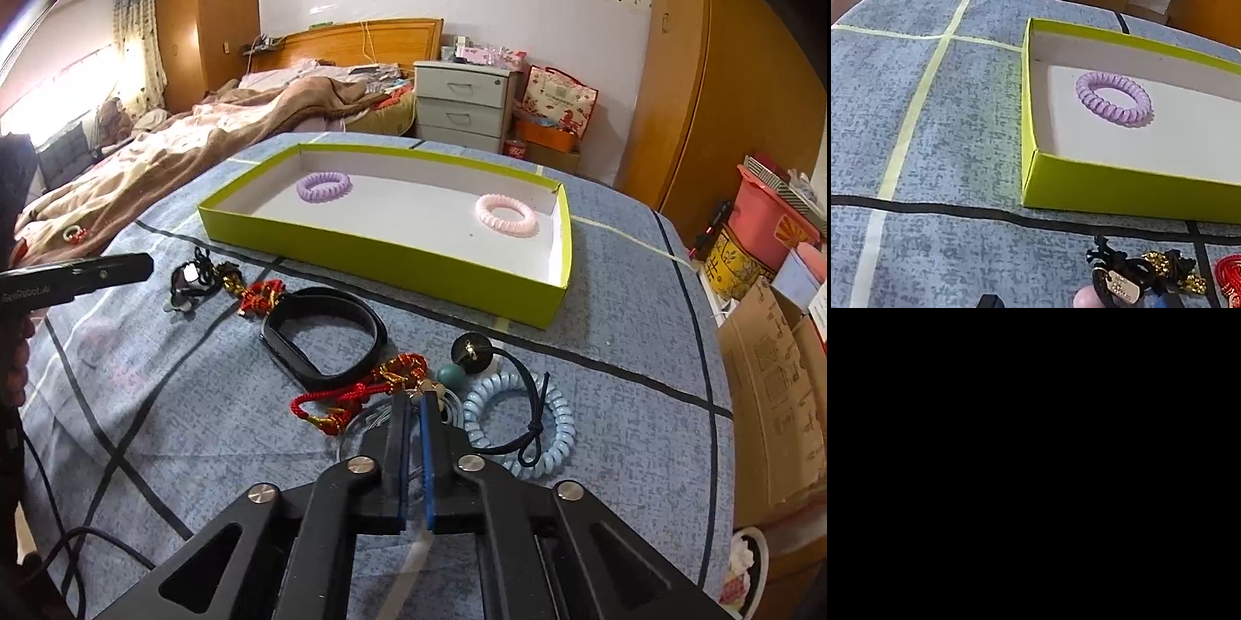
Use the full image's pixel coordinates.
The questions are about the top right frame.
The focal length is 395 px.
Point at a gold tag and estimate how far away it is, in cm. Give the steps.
Position in the image: (1125, 287)
Opposite edges: (1102, 276), (1139, 299)
Size in pixels = √((1139 − 1102)² + (299 − 276)²) = 44 px
True size ≈ 1.8 cm
Distance from the camera = focal length × true size / size in pixels = 395 × 1.8 / 44 = 16.2 cm
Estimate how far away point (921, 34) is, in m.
0.268
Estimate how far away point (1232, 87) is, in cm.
31.5
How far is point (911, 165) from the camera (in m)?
0.182
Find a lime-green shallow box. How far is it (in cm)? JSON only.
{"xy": [1186, 194], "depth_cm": 18.8}
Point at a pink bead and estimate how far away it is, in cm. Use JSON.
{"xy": [1089, 304], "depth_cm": 15.0}
